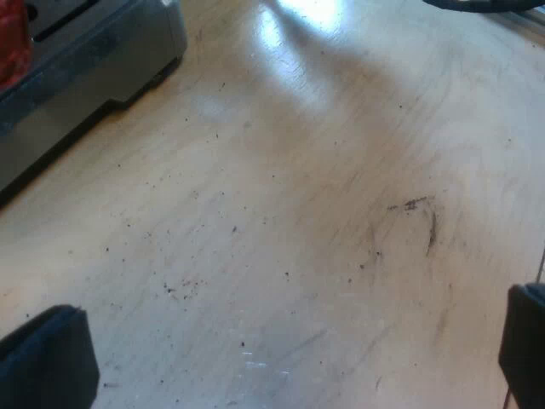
Question: Report the depth value at the espresso machine at pixel (86, 77). Tell me briefly.
Answer: I'd say 27.9 cm.

Question: Are the camera and the wooden table at pixel (324, 212) separated by more than 20 cm?
Answer: yes

Question: Which is nearest the camera out of the spot at pixel (225, 310) and the spot at pixel (299, 140)? Tell me briefly.
Answer: The spot at pixel (225, 310), it seems.

Question: Guess how far the spot at pixel (437, 366) is from the lens. Tell me briefly.
Answer: That's 27.1 cm.

